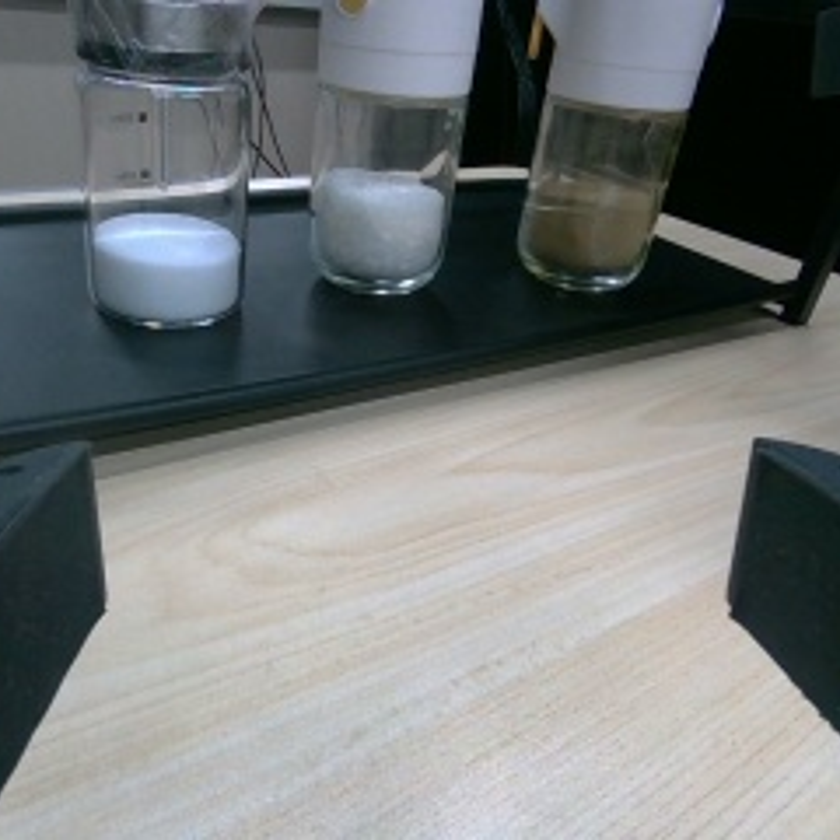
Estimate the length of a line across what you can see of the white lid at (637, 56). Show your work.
Actual span: about 5.6 cm
Edges: (554, 56), (701, 56)
Span in the image = 701 - 554 = 147 px
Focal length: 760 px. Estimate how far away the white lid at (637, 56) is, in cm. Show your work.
Depth = focal length * actual span / span in the image = 760 * 5.6 / 147 = 29.0 cm
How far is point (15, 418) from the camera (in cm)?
22.0
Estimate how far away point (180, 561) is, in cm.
18.9
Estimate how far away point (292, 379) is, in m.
0.241
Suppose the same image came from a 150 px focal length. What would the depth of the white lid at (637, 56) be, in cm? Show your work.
Depth = focal length * actual span / span in the image = 150 * 5.6 / 147 = 5.7 cm
